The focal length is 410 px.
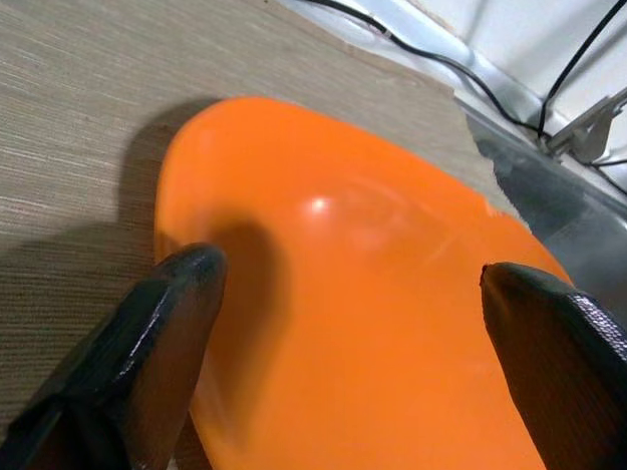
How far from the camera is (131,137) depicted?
0.470 ft

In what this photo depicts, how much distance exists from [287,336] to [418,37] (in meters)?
0.42

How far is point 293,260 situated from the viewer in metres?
0.15

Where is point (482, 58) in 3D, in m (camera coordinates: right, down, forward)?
(0.204, -0.213, 0.485)

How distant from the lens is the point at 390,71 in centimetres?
35.7

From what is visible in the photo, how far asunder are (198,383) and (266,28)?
0.25 metres

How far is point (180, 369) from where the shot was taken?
0.07m

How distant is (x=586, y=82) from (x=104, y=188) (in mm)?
612

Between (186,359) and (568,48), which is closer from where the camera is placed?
(186,359)

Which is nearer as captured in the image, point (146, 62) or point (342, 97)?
point (146, 62)

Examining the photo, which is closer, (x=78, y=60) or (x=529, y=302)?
(x=529, y=302)

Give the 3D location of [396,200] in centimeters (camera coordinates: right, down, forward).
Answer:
(4.5, -1.8, 22.1)

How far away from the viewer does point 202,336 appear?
0.279ft

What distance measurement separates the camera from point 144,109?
0.510ft

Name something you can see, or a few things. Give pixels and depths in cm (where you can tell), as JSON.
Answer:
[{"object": "beige woven mat", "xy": [82, 123], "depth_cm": 13.5}, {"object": "orange plate", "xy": [362, 295]}]

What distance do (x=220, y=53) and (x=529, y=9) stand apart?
0.39 metres

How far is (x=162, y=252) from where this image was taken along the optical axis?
11.0 centimetres

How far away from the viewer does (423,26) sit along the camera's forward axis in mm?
439
